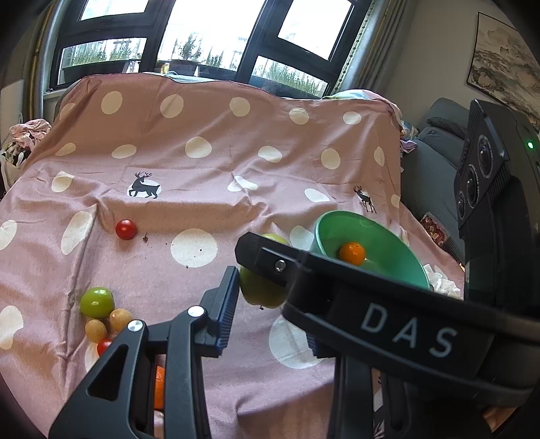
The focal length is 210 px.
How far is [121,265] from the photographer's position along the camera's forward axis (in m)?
0.208

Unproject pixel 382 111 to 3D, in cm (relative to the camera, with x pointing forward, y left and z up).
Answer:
(60.3, -40.9, 39.9)

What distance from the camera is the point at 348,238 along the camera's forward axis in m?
0.348

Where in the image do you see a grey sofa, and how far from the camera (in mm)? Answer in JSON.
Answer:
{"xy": [435, 169], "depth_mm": 642}

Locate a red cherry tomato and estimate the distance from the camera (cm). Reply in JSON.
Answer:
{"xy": [126, 229], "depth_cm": 23.2}

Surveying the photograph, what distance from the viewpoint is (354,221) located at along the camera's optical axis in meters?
0.338

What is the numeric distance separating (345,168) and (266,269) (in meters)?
0.596

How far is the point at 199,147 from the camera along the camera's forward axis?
464 millimetres

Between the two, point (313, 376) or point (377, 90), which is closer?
point (313, 376)

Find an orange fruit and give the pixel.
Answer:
(159, 388)

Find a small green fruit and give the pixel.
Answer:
(97, 301)

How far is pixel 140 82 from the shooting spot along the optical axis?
0.391 metres

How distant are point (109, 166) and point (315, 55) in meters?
1.364

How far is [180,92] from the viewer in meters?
0.453

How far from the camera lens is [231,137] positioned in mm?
514

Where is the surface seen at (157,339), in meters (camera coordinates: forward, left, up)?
(0.061, 0.043, -0.045)

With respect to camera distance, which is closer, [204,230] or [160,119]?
[204,230]

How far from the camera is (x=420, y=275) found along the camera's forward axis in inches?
10.07

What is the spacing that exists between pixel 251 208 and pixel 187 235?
0.110 metres

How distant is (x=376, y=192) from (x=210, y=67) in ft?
3.798

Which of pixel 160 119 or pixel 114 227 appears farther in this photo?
pixel 160 119
